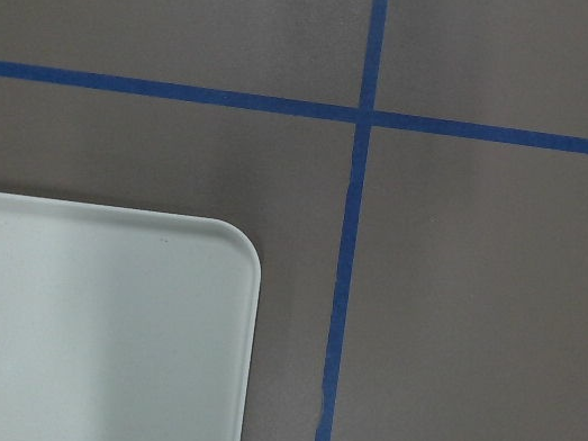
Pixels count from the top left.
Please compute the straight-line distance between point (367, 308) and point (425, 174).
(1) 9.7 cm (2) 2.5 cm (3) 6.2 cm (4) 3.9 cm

1

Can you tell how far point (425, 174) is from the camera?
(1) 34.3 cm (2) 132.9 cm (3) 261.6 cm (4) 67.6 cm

1

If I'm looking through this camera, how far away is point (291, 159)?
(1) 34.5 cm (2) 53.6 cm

1

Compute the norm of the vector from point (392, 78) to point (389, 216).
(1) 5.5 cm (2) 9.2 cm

2

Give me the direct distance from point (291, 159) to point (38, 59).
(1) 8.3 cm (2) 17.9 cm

2

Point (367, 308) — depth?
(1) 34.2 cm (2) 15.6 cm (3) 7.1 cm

1

